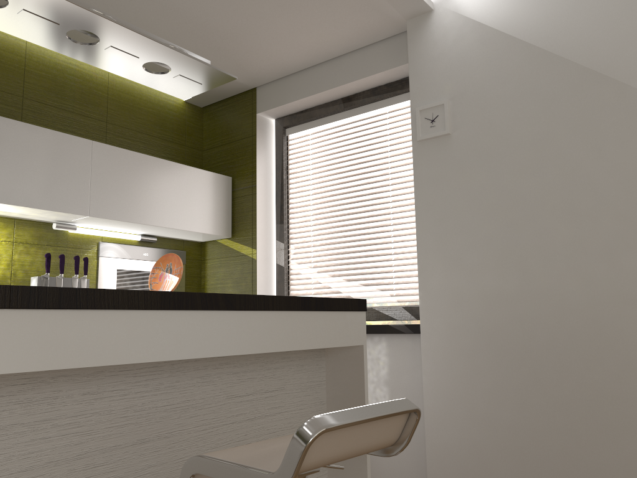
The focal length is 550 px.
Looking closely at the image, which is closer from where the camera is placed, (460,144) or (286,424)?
(286,424)

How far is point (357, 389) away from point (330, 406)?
0.54 feet

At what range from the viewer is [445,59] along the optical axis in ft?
9.37

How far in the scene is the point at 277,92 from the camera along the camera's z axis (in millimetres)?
3741

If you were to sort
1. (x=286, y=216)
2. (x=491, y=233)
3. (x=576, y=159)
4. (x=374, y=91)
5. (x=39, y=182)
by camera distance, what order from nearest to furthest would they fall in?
(x=576, y=159), (x=491, y=233), (x=39, y=182), (x=374, y=91), (x=286, y=216)

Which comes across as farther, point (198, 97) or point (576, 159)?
point (198, 97)

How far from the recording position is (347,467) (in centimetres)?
233

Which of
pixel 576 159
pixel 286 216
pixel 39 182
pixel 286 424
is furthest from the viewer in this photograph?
pixel 286 216

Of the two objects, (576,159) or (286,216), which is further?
(286,216)

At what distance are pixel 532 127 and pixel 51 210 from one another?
2.41m

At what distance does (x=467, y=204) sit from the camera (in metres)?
2.70

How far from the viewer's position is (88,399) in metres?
1.57

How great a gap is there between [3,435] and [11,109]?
7.44 ft

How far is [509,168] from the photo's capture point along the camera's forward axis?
259 centimetres

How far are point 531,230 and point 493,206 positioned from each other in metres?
0.21

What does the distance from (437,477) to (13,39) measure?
10.7 feet

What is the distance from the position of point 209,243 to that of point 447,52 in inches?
82.8

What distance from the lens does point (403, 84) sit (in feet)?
10.9

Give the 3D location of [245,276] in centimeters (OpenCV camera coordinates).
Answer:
(-50, 25, 374)

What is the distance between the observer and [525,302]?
248 cm

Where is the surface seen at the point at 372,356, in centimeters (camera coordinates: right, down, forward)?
(30, 65, 307)

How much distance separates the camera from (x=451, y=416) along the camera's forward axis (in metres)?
2.63

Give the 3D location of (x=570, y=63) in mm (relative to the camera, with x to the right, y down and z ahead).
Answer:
(1128, -785, 2472)
